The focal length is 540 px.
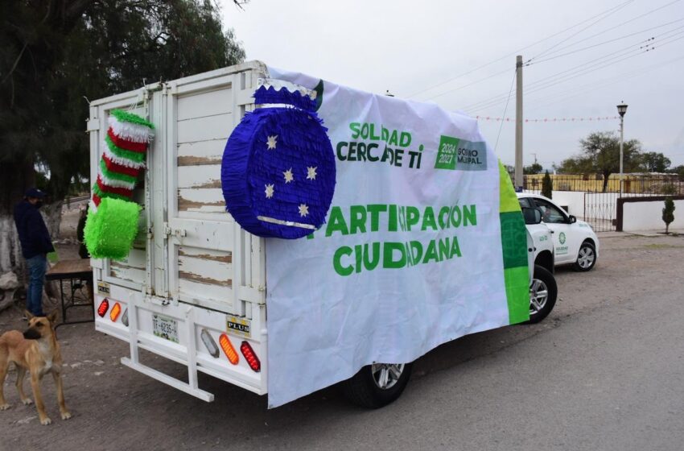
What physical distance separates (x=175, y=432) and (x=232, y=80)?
2620 mm

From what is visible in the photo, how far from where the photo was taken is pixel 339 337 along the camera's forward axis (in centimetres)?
391

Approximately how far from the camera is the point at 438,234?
4.96 m

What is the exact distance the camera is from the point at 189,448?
379cm

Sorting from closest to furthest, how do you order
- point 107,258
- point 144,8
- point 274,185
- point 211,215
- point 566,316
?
point 274,185 < point 211,215 < point 107,258 < point 566,316 < point 144,8

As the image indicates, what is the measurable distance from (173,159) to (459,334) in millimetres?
3050

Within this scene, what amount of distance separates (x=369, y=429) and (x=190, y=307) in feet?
5.32

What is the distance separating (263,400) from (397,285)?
1.54 m

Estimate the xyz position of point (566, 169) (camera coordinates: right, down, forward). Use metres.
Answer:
(21.08, -5.26, 50.47)

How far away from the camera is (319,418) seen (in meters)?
4.25

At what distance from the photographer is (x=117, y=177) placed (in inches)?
161

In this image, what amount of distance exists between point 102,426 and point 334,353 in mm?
1922

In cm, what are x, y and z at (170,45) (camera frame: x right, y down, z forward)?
(-326, -341, 1018)

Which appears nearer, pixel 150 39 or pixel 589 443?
pixel 589 443

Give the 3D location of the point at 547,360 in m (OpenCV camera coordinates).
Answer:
(2.18, 1.43, 5.69)

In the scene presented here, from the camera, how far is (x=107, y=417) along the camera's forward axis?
4.30 m

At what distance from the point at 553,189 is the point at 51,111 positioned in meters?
31.6

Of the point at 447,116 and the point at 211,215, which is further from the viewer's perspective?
the point at 447,116

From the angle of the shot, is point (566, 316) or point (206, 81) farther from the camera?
point (566, 316)

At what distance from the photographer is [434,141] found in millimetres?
4898

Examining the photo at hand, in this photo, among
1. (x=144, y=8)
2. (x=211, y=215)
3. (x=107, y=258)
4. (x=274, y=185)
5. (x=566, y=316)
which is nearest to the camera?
(x=274, y=185)

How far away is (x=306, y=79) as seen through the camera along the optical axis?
363cm

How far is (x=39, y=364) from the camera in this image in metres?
4.15
